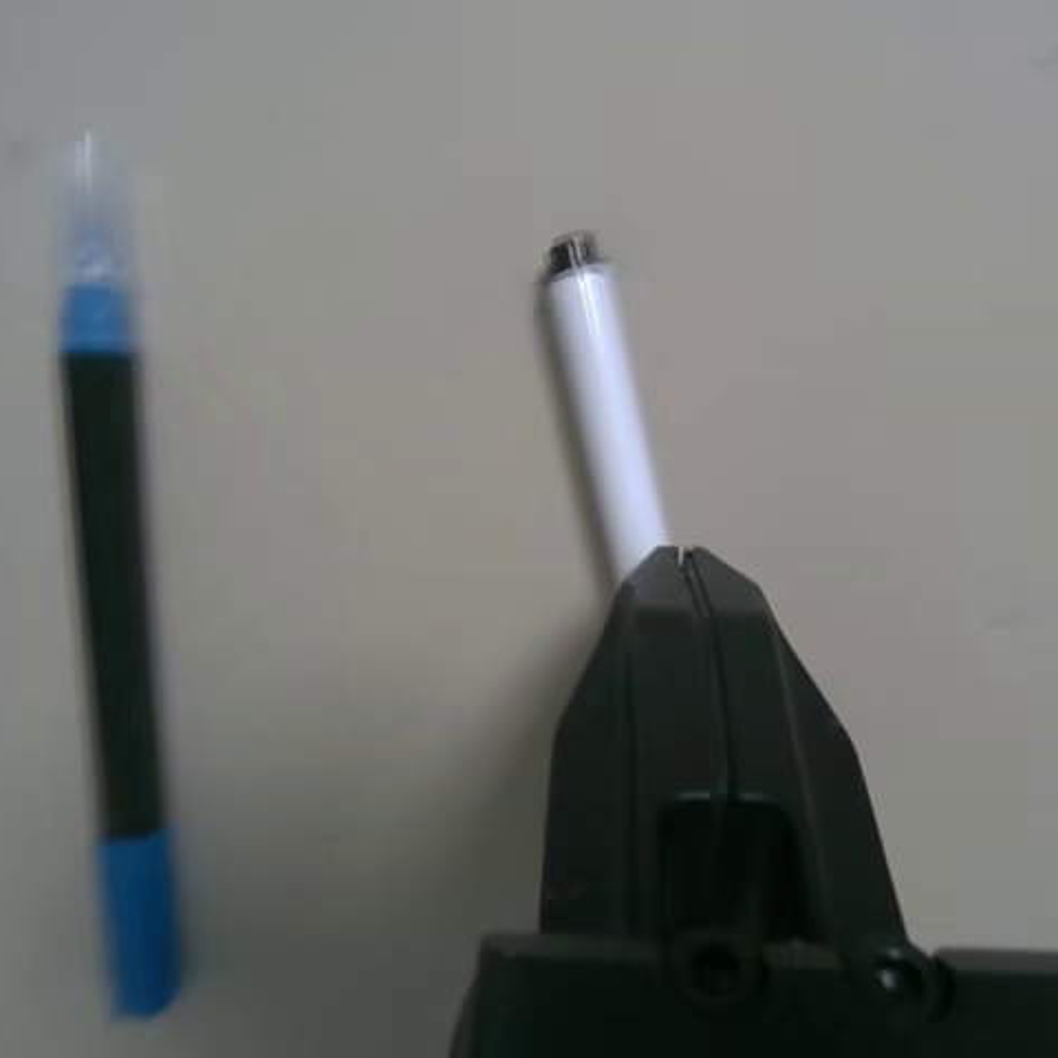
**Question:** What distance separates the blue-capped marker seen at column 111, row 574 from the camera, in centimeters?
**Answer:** Roughly 16.7 centimeters.

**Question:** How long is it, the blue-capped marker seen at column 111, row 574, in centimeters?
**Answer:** 17.0 centimeters.

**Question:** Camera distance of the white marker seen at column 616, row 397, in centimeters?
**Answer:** It's about 14.4 centimeters away.

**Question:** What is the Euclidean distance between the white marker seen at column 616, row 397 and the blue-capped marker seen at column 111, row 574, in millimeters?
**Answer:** 104 millimeters

